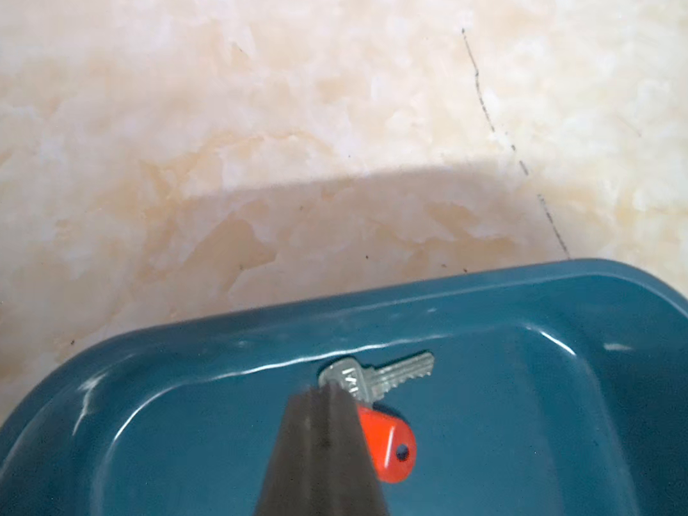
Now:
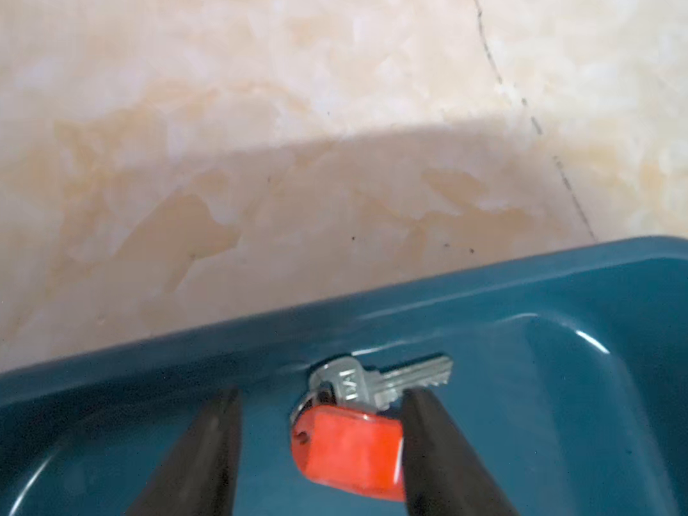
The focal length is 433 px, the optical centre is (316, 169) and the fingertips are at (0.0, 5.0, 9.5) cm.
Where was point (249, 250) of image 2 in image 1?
[284, 264]
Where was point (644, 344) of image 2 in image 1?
[605, 351]
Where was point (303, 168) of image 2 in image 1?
[327, 199]
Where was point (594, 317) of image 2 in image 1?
[565, 328]
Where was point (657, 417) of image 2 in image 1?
[618, 414]
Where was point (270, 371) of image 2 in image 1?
[295, 358]
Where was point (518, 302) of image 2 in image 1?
[499, 311]
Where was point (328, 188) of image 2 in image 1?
[347, 216]
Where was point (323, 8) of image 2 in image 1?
[346, 70]
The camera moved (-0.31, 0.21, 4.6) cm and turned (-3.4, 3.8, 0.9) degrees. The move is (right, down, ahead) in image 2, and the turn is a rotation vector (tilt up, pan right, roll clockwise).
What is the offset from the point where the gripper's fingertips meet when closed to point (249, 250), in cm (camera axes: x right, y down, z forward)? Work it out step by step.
In image 1: (284, 264)
Lens distortion: small, but non-square pixels can throw off triangulation
Estimated depth: about 16.2 cm
Right of the camera = (x - centre x) * depth / focal length = (249 - 316) * 16.2 / 433 = -2.5 cm
Down from the camera = (y - centre y) * depth / focal length = (250 - 169) * 16.2 / 433 = 3.0 cm
From the fingertips = (right, down, depth) - fingertips = (-2.5, 3.0, 16.2) - (0.0, 5.0, 9.5) = (-2.5, -2.0, 6.7) cm
Between the fingers? no
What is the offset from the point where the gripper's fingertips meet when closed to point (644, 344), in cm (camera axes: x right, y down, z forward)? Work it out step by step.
In image 1: (605, 351)
Lens distortion: small
With the camera's turn undone = (605, 351) rotated by (3.4, -3.8, -0.9) degrees = (562, 311)
Disparity in x = 562 - 644 = -82 px
Pixels from centre = 562 - 316 = 246 px
Depth = (focal length * move right - pixels from centre * move ahead) / disparity = (433 * (-0.31) - 246 * 4.6) / (-82) = (-134.23 - 1131.6) / (-82) = -1265.83 / (-82) = 15.4 cm
Right of the camera: about 11.7 cm
Down from the camera: about 5.8 cm
From the fingertips = (right, down, depth) - fingertips = (11.7, 5.8, 15.4) - (0.0, 5.0, 9.5) = (11.7, 0.8, 5.9) cm
Between the fingers? no
